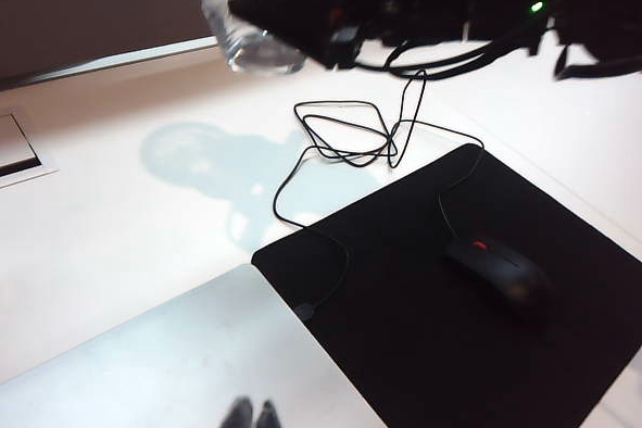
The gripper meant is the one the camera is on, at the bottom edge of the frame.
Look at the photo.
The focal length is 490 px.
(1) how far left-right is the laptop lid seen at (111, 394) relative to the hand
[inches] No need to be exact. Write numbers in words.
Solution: Five inches left
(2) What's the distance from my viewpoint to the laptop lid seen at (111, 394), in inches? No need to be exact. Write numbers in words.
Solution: Fourteen inches
